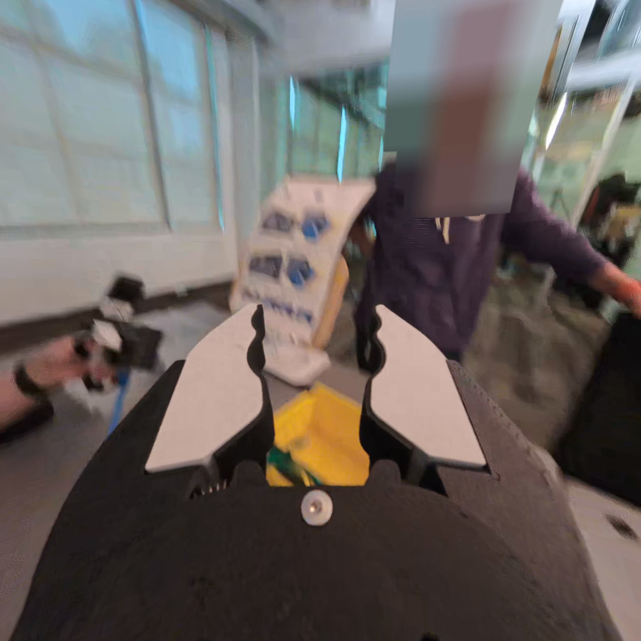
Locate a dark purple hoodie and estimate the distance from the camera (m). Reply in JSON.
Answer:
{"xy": [433, 270], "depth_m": 0.759}

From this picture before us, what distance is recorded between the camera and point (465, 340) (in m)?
0.826

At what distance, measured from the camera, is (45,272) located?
234.4 cm

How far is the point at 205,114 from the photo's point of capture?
3127 millimetres

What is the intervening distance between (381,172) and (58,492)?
3.289ft

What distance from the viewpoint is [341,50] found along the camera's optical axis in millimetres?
2523

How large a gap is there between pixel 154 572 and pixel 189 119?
4.011m

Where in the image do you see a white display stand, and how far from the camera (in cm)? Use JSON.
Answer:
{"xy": [295, 263], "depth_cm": 66.5}

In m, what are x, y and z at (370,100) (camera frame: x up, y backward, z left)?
(3.391, -4.142, -0.774)

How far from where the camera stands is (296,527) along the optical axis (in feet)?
0.157

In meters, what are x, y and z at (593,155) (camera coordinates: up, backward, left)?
(1.798, -2.934, -2.978)

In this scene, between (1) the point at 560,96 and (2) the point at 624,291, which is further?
(1) the point at 560,96

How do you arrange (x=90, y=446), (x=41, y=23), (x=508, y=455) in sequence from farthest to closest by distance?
(x=41, y=23)
(x=90, y=446)
(x=508, y=455)

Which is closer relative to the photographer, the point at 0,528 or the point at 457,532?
the point at 457,532

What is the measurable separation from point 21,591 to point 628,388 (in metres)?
1.075

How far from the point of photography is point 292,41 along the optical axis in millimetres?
2756

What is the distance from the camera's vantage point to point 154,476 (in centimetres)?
5.9

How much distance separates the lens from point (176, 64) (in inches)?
109.05

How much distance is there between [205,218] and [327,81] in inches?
97.40
